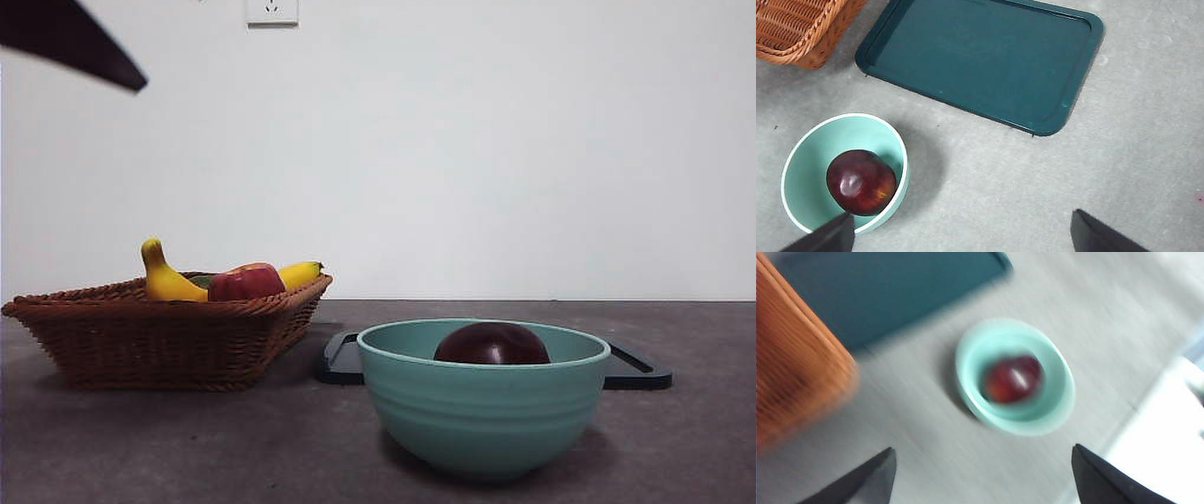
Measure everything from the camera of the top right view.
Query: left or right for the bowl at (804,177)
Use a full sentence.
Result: The lateral correction needed for the bowl at (804,177) is to the left.
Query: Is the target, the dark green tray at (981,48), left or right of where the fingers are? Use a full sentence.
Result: Relative to my fingers, the dark green tray at (981,48) is on my right.
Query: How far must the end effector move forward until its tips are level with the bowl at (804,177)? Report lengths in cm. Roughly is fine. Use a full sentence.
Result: For the fingertips to be even with the bowl at (804,177), the arm must advance 22 cm.
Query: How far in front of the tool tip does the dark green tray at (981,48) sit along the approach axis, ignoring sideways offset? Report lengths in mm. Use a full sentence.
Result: Projected onto the approach axis, the distance from the fingertips to the dark green tray at (981,48) comes to 341 mm.
